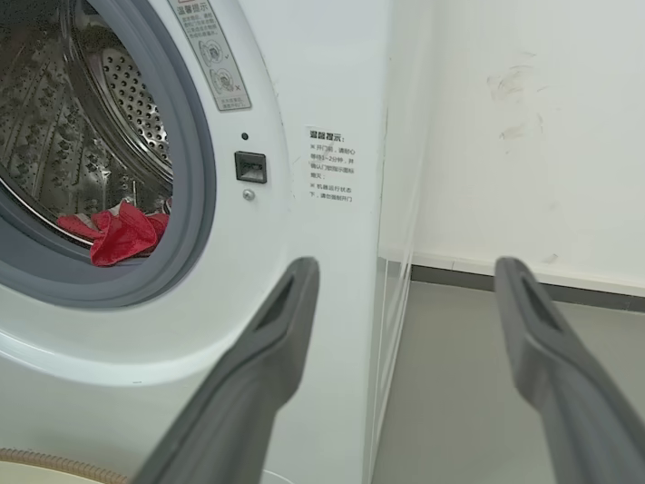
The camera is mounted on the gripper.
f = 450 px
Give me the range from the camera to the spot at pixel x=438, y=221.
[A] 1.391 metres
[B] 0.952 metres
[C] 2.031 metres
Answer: B
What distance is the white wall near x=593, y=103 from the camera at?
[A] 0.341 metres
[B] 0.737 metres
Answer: B
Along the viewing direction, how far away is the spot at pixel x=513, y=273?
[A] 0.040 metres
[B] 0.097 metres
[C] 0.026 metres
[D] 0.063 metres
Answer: B
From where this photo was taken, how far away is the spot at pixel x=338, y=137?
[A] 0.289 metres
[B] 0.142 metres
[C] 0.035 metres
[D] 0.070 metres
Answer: A
